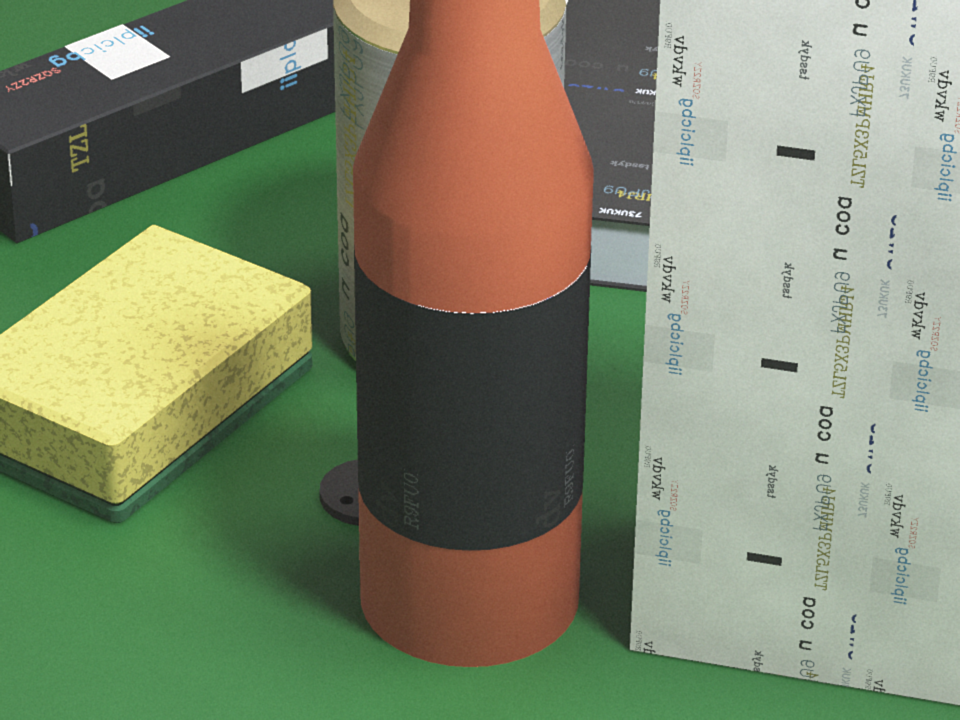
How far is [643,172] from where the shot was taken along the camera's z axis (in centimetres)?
100.6

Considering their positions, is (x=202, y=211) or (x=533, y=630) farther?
(x=202, y=211)

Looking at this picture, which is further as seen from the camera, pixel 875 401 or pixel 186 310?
pixel 186 310

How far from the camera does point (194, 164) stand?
3.447ft

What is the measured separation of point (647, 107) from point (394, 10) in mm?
165

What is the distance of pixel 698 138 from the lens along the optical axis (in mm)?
761

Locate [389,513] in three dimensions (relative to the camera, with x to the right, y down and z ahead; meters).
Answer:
(-0.024, 0.040, 0.834)

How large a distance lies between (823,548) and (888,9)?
0.159 metres

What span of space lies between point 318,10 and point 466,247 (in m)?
0.312

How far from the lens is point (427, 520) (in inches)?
32.55

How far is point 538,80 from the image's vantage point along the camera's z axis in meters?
0.770

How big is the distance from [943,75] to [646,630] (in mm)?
191

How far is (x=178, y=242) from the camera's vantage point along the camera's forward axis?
96.3 cm

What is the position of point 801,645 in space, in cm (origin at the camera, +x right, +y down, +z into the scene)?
(8.5, 7.5, 84.3)

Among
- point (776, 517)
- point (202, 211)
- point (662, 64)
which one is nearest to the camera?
point (662, 64)

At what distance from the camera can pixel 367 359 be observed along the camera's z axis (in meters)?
0.814

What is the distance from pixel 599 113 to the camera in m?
1.035
